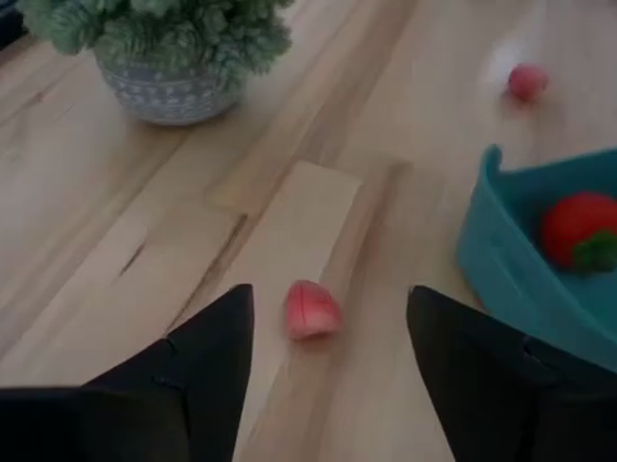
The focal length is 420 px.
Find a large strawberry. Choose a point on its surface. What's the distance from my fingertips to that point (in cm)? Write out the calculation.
Where the fingertips would meet: at (332, 308), depth ≈ 11.0 cm
Large strawberry: at (589, 229), depth ≈ 19.4 cm
Ahead = object depth - fingertip depth = 19.4 - 11.0 = 8.4 cm
Right of the fingertips ≈ 12.9 cm
Down from the fingertips ≈ -2.2 cm
Distance = √(ahead² + right² + down²) = √(8.4² + 12.9² + (-2.2)²) = 15.6 cm
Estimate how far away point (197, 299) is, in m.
0.19
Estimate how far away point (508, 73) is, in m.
0.32
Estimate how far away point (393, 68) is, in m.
0.31
